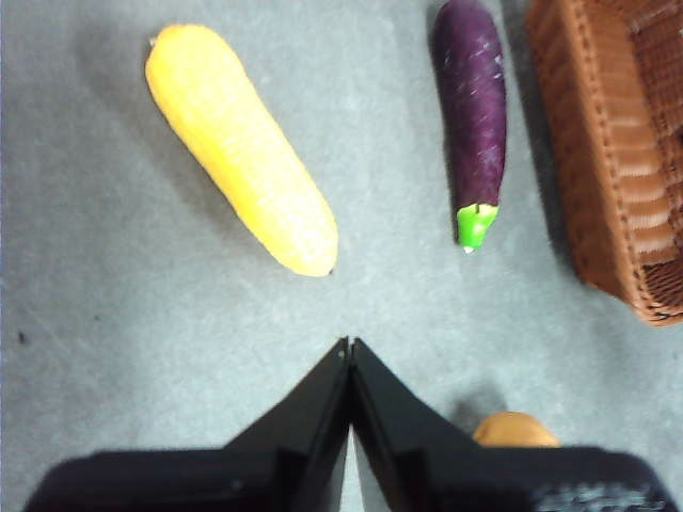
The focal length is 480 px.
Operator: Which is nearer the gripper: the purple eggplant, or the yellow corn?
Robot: yellow corn
